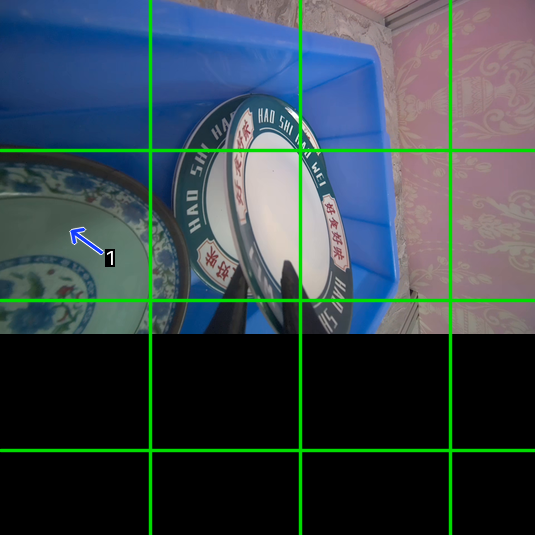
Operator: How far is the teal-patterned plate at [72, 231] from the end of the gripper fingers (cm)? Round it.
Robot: Distance is 10 cm.
